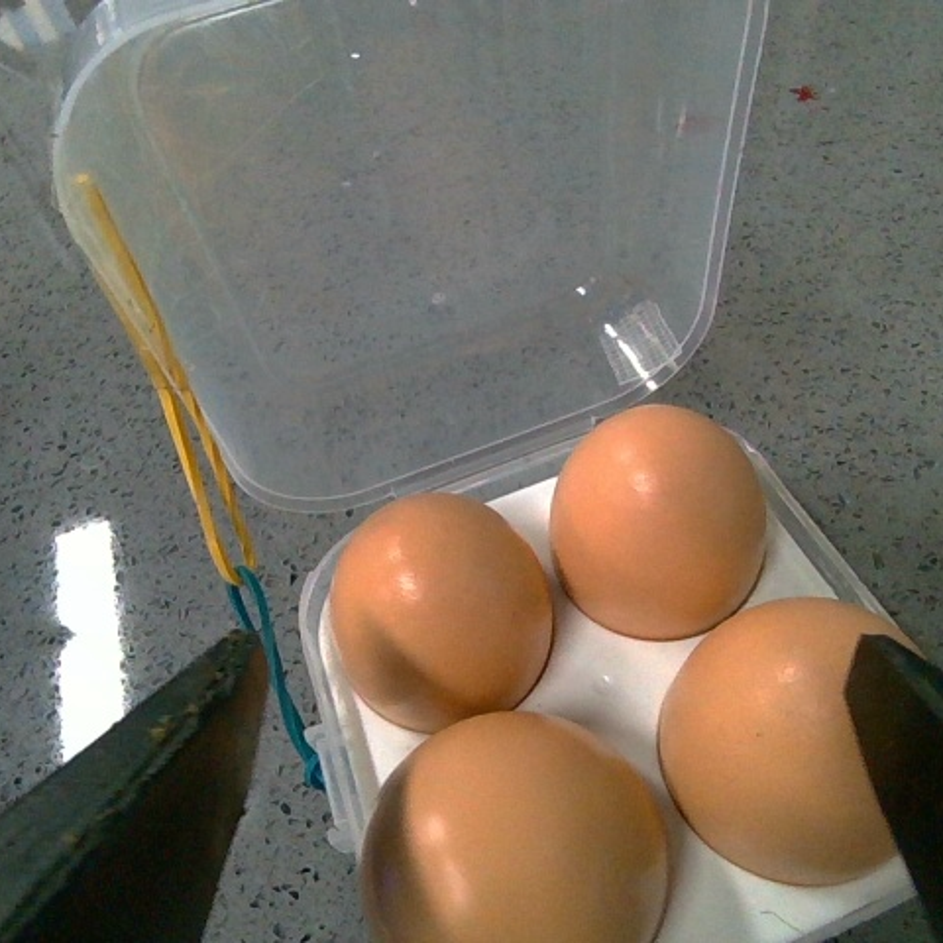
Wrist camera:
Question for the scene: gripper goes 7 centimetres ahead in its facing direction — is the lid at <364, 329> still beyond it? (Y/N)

Y.

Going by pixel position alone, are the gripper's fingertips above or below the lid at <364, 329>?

Below.

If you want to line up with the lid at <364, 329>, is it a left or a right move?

Left.

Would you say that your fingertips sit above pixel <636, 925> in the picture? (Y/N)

Y.

